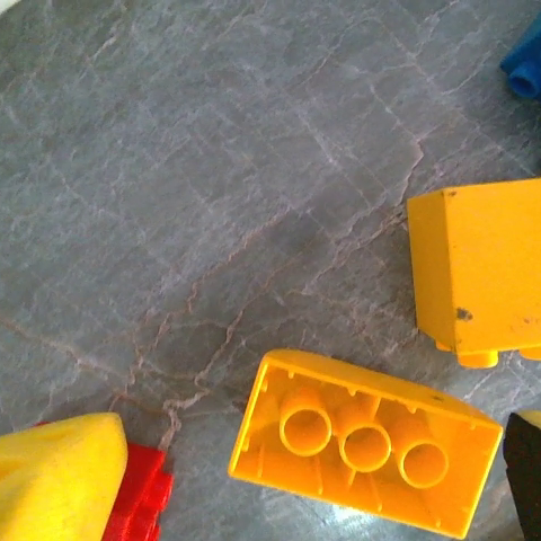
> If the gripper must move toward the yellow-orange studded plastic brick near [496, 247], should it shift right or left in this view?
right
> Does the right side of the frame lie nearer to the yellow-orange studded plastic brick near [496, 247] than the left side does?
yes
